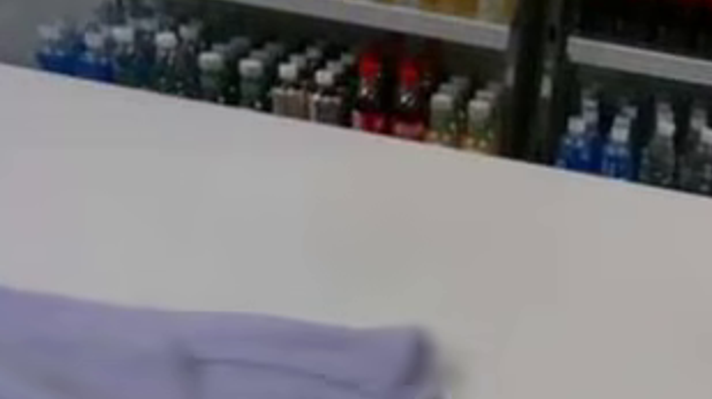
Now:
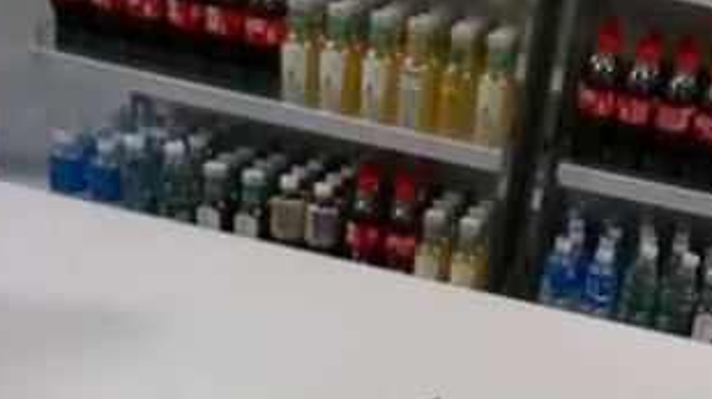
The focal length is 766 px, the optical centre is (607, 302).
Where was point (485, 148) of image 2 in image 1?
[490, 25]
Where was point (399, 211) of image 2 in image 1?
[404, 97]
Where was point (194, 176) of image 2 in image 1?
[189, 69]
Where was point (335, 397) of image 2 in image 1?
[348, 264]
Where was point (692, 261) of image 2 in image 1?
[711, 137]
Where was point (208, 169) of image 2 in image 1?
[203, 61]
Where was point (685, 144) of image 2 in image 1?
[702, 10]
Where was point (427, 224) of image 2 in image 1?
[434, 110]
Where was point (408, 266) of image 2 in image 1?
hidden
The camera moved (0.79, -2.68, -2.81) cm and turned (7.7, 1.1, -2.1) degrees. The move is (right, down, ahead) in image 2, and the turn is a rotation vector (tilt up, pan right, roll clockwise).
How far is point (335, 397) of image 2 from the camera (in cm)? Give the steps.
Match in image 1: (348, 264)
Lens distortion: small
With the camera's turn undone = (348, 264) rotated by (-7.7, -1.1, 2.1) degrees = (331, 357)
Parallax in y = 357 - 397 = -40 px
Pixels from centre = 357 - 302 = 55 px
Depth = (focal length * move down - pixels from centre * move ahead) / parallax = (766 * (-2.68) - 55 * (-2.81)) / (-40) = (-2052.88 - (-154.55)) / (-40) = -1898.33 / (-40) = 47.5 cm
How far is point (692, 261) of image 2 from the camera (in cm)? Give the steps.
Match in image 1: (711, 137)
Lens distortion: small
With the camera's turn undone = (711, 137) rotated by (-7.7, -1.1, 2.1) degrees = (698, 246)
Parallax in y = 246 - 261 = -15 px
Pixels from centre = 246 - 302 = -56 px
Depth = (focal length * move down - pixels from centre * move ahead) / parallax = (766 * (-2.68) - (-56) * (-2.81)) / (-15) = (-2052.88 - 157.36) / (-15) = -2210.24 / (-15) = 147.3 cm
